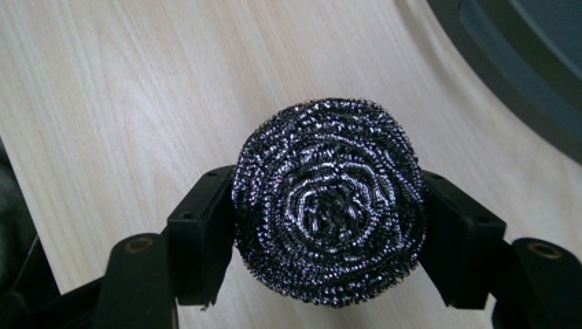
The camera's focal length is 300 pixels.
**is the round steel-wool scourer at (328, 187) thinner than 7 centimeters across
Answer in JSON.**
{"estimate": true}

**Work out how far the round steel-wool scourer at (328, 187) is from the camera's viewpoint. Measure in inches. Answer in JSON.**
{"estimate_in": 3.0}

